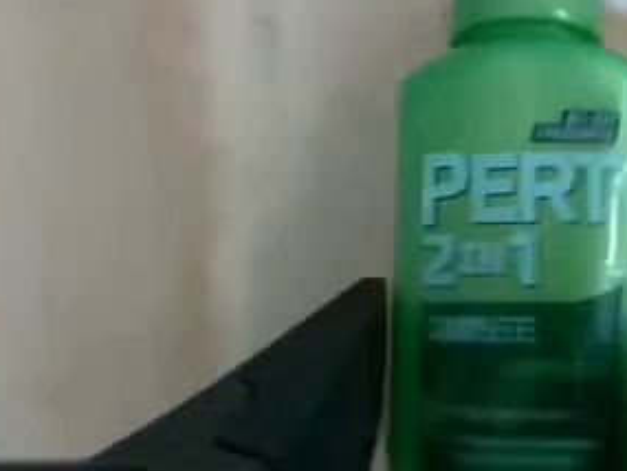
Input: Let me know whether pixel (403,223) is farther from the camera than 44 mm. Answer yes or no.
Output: Yes.
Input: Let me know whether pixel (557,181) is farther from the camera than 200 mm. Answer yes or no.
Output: No.
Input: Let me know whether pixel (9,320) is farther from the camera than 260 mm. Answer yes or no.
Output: No.
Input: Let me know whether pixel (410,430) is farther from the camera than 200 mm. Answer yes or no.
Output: No.
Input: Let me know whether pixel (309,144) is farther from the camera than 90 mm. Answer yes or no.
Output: Yes.
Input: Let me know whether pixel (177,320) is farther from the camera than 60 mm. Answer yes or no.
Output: Yes.
